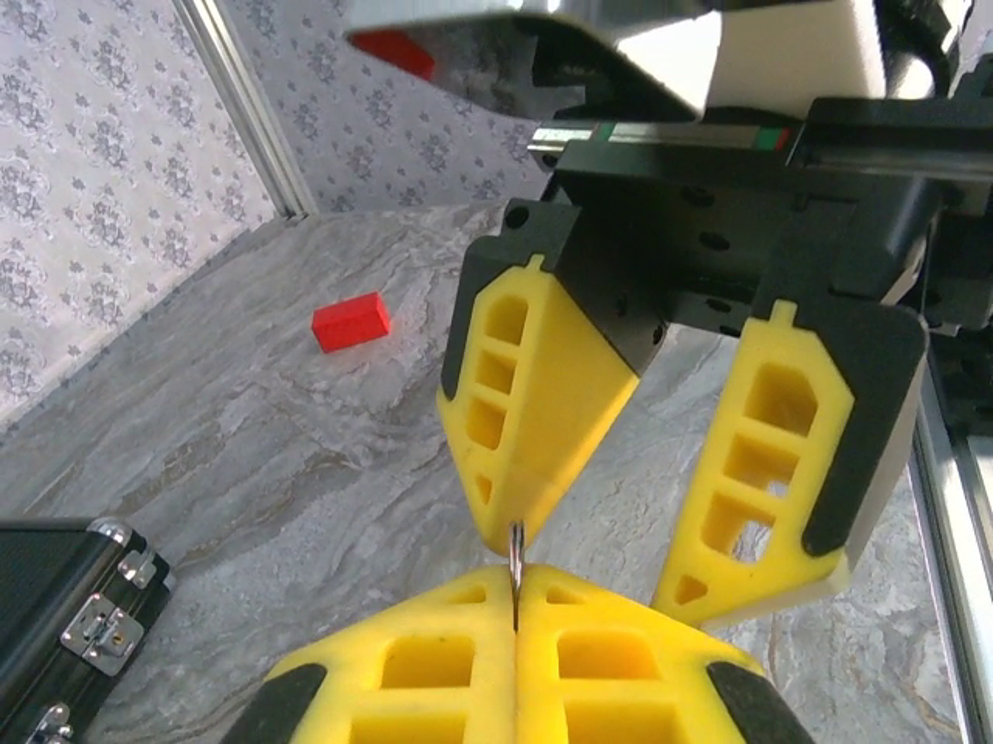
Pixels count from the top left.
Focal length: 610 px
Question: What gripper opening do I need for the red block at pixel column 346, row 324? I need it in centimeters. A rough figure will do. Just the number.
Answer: 4

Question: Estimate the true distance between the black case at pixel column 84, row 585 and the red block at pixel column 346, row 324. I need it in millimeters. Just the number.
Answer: 275

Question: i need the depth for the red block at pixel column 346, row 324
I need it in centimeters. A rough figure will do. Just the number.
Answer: 52

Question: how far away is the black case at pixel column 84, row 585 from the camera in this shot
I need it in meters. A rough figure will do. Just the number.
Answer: 0.30

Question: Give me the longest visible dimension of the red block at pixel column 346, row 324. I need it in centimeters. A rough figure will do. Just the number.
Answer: 6

